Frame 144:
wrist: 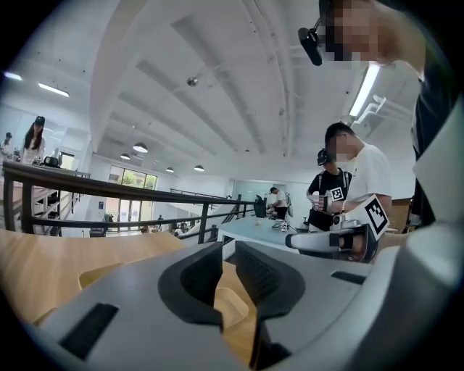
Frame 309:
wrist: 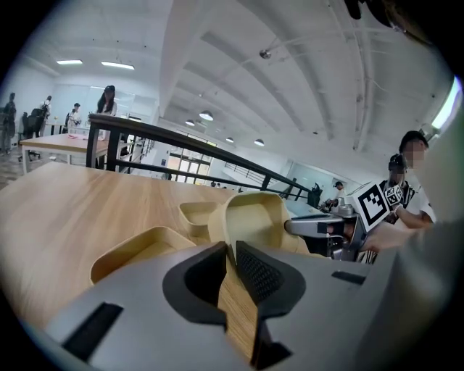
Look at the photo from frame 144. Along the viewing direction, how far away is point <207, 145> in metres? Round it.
5.3 m
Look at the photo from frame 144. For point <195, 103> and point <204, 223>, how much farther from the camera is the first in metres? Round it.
1.6 m
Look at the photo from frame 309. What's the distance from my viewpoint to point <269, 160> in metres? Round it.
5.8 m
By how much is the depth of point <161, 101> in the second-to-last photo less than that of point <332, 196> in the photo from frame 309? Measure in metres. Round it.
1.5 m
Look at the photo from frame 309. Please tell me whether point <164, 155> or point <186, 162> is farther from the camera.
Point <186, 162>
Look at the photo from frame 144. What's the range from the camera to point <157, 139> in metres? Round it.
4.0 m
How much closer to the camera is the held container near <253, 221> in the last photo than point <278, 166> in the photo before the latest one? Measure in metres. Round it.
4.9 m
